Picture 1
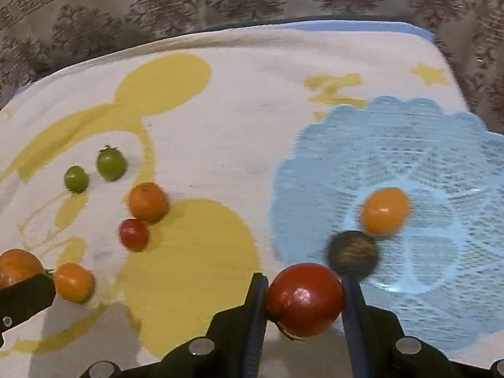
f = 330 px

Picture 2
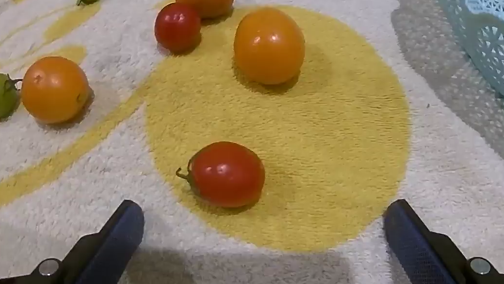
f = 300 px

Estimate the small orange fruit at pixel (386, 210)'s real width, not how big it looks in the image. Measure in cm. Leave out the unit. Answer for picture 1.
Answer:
4.4
